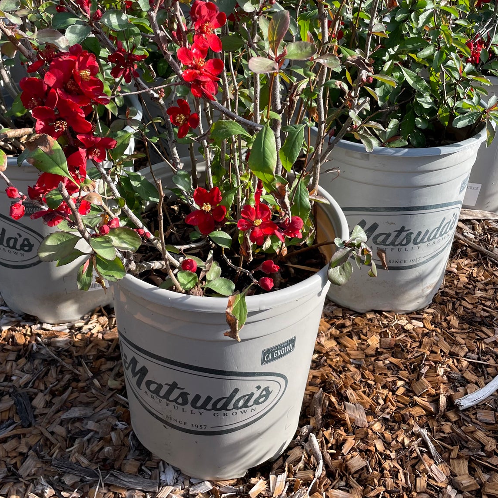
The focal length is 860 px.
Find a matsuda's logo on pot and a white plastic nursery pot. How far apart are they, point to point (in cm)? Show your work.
Matsuda's logo on pot: at (198, 392), depth ≈ 108.2 cm
White plastic nursery pot: at (220, 372), depth ≈ 105.8 cm
Gap in the image plane ≈ 4.1 cm
Depth gap = 108.2 - 105.8 = 2.4 cm
Total distance = √(gap in the image plane² + depth gap²) = √(4.1² + 2.4²) = 4.8 cm
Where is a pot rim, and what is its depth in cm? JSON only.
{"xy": [253, 300], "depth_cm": 100.0}
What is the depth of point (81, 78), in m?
0.832
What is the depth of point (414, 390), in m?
1.356
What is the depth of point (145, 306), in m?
1.036
